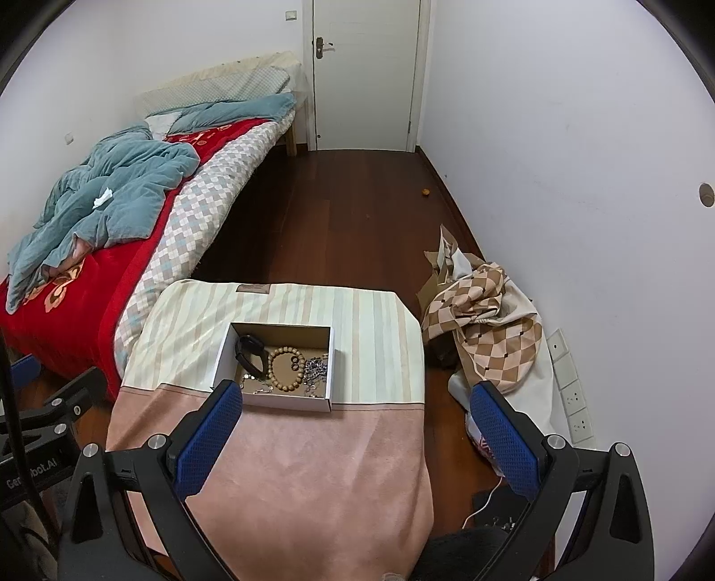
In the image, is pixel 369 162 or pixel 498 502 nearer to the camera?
pixel 498 502

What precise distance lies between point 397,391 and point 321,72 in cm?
222.0

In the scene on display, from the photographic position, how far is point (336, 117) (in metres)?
1.87

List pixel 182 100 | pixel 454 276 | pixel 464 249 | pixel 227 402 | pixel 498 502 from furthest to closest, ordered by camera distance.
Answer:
pixel 182 100 → pixel 464 249 → pixel 454 276 → pixel 498 502 → pixel 227 402

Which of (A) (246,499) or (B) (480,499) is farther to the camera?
(B) (480,499)

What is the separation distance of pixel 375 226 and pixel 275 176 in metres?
0.93

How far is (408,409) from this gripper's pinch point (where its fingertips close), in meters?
0.33

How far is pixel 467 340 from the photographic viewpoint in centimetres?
80.3

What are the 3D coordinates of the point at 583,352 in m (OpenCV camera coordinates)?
(0.623, 0.134, 0.552)

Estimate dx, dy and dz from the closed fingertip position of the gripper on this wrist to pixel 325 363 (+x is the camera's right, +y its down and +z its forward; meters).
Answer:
(-0.051, 0.065, 0.332)

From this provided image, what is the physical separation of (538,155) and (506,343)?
0.63 meters

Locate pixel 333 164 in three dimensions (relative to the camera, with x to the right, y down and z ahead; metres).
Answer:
(-0.170, -1.066, 1.916)

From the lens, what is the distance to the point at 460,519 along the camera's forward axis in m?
0.60

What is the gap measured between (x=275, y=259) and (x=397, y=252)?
1.904 feet

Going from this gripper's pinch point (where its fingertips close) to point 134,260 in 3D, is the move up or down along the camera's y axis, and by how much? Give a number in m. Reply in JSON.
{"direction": "up", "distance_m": 0.148}

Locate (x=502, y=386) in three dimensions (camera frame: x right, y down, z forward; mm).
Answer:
(402, 227, 652)

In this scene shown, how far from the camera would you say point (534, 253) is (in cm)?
79.1

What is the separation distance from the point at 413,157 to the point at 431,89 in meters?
0.65

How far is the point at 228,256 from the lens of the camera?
4.135 ft

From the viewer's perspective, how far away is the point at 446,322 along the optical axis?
2.400 feet

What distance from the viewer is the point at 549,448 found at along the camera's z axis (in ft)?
0.20

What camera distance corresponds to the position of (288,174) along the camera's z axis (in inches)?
71.45

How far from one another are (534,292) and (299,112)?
6.837 ft

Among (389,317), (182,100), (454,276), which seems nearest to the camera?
(389,317)

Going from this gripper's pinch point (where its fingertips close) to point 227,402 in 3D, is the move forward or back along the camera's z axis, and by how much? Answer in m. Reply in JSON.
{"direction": "back", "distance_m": 0.032}

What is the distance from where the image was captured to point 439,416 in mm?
816
